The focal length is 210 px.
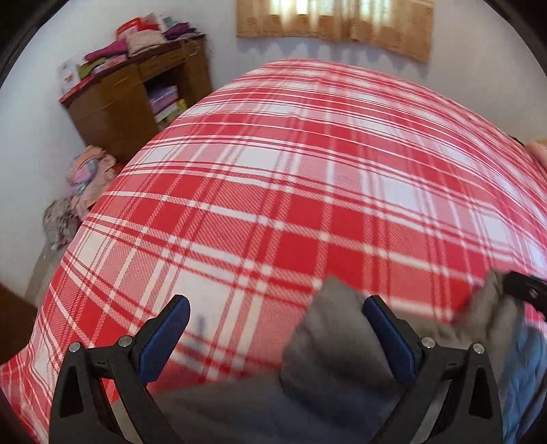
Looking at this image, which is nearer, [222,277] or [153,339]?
[153,339]

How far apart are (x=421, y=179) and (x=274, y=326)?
9.62 inches

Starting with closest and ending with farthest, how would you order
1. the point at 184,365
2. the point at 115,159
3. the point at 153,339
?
the point at 153,339
the point at 184,365
the point at 115,159

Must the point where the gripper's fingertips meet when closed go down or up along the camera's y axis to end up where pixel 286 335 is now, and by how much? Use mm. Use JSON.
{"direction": "down", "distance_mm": 33}

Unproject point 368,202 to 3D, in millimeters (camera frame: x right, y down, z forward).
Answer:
(92, -33, 193)

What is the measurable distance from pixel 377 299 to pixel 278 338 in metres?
0.069

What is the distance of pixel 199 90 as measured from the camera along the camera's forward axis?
1.416m

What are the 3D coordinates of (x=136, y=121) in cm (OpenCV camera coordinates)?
(-88.0, -71.3, 96.2)

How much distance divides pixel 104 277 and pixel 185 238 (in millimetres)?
98

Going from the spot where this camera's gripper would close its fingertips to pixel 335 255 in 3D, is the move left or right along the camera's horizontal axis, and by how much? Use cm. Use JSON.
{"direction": "right", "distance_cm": 4.8}

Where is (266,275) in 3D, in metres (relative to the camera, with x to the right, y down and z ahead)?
(-0.007, 0.030, 0.153)

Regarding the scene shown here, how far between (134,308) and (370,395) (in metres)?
0.184

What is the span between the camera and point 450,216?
0.601 ft

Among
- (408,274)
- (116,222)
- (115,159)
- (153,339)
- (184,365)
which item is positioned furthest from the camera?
(115,159)

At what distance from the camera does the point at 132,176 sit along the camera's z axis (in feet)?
0.784

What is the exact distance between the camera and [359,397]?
9.2cm

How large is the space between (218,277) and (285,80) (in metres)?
0.534

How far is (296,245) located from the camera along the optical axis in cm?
16.7

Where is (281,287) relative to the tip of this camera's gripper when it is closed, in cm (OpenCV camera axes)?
(0.4, 0.3, 1.7)

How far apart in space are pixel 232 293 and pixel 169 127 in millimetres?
336

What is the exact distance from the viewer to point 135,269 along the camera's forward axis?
155 millimetres

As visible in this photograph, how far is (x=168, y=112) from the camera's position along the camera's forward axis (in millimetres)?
1254

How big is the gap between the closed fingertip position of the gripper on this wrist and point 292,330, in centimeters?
3.2

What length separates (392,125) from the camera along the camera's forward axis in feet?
0.974

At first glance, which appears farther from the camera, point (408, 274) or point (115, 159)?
point (115, 159)

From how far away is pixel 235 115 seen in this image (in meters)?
0.310

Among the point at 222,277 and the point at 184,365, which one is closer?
the point at 184,365
